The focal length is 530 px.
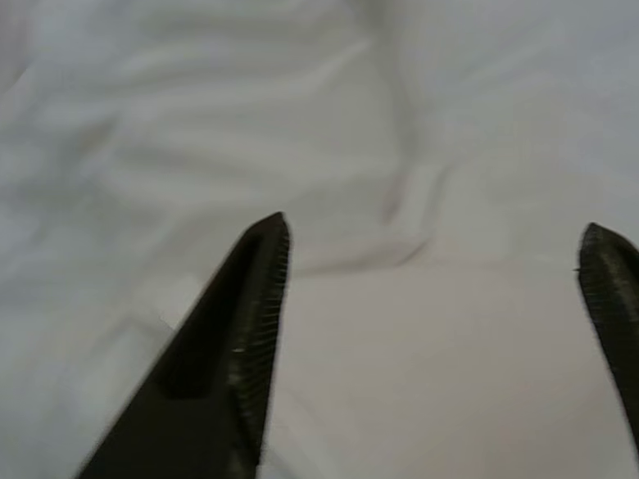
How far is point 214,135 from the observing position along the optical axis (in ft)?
1.69

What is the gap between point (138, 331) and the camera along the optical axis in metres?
0.50

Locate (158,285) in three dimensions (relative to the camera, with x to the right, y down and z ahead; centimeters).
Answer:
(-15.0, 4.4, 52.8)

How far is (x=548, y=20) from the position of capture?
15.50 inches

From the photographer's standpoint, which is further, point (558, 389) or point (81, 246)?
point (81, 246)

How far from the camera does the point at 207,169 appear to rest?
1.700 ft

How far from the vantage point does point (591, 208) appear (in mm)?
366

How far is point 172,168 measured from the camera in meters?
0.52

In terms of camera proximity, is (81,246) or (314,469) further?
(81,246)

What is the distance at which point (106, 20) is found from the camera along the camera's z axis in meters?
0.51

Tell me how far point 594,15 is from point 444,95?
5.00 inches

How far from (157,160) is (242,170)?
0.07 meters

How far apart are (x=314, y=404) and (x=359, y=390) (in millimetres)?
40

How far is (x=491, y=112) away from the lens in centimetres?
42.3

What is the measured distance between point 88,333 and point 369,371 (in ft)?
0.88

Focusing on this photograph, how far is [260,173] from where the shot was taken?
526 millimetres

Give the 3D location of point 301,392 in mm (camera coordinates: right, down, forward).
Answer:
(-15, 133, 461)

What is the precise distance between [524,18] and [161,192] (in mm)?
352

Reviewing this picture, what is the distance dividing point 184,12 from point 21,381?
1.234 ft

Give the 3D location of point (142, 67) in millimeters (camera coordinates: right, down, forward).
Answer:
(-154, -152, 506)

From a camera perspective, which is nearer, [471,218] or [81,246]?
[471,218]
